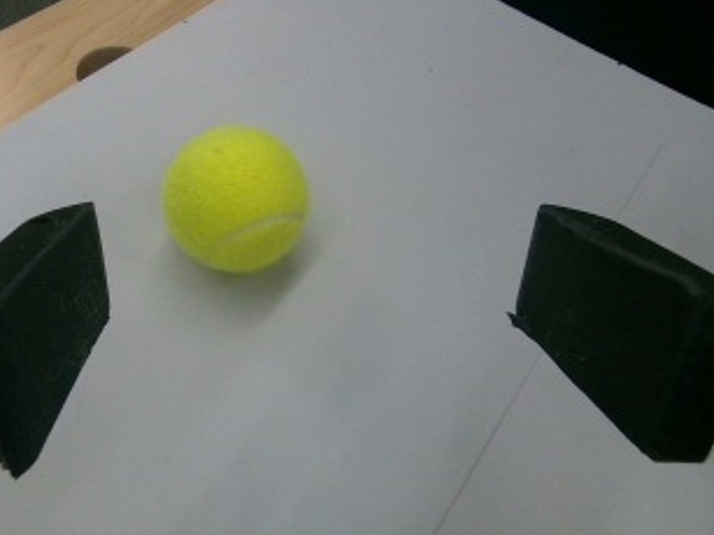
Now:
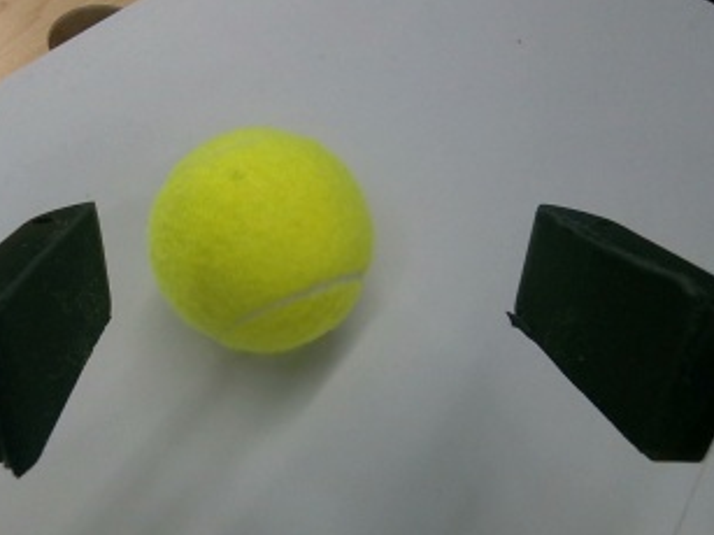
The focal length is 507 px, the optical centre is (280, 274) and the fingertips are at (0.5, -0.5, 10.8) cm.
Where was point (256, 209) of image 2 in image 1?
[230, 170]
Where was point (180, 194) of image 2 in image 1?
[183, 164]
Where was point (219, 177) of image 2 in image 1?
[208, 152]
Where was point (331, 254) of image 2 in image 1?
[278, 198]
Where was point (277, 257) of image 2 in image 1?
[244, 198]
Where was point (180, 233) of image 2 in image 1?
[184, 187]
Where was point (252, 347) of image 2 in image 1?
[229, 266]
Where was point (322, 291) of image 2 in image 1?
[272, 222]
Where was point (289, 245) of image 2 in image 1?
[251, 191]
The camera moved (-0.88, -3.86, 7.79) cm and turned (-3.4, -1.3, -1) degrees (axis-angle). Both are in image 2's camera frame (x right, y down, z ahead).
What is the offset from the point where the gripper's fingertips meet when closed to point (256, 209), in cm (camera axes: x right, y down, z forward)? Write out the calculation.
Same point in image 1: (230, 170)
Lens distortion: small
With the camera's turn undone = (230, 170) rotated by (3.4, 1.3, 1) degrees = (243, 138)
Parallax in y = 138 - 209 = -71 px
Pixels from centre = 138 - 274 = -136 px
Depth = (focal length · move down - pixels from centre · move ahead) / parallax = (507 · (-3.86) - (-136) · 7.79) / (-71) = (-1957.02 - (-1059.44)) / (-71) = -897.58 / (-71) = 12.6 cm
Right of the camera = (x - centre x) · depth / focal length = (256 - 280) · 12.6 / 507 = -0.6 cm
Down from the camera = (y - centre y) · depth / focal length = (209 - 274) · 12.6 / 507 = -1.6 cm
Offset = (right, down, depth) - fingertips = (-0.6, -1.6, 12.6) - (0.5, -0.5, 10.8) = (-1.1, -1.1, 1.8) cm
Would the fingertips close on that exact spot? no
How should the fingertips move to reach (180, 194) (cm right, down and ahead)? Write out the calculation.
Same point in image 1: (183, 164)
Lens distortion: small
With the camera's turn undone = (183, 164) rotated by (3.4, 1.3, 1) degrees = (196, 131)
Parallax in y = 131 - 194 = -63 px
Pixels from centre = 131 - 274 = -143 px
Depth = (focal length · move down - pixels from centre · move ahead) / parallax = (507 · (-3.86) - (-143) · 7.79) / (-63) = (-1957.02 - (-1113.97)) / (-63) = -843.05 / (-63) = 13.4 cm
Right of the camera = (x - centre x) · depth / focal length = (180 - 280) · 13.4 / 507 = -2.6 cm
Down from the camera = (y - centre y) · depth / focal length = (194 - 274) · 13.4 / 507 = -2.1 cm
Offset = (right, down, depth) - fingertips = (-2.6, -2.1, 13.4) - (0.5, -0.5, 10.8) = (-3.1, -1.6, 2.6) cm
Would the fingertips close on that exact spot? no
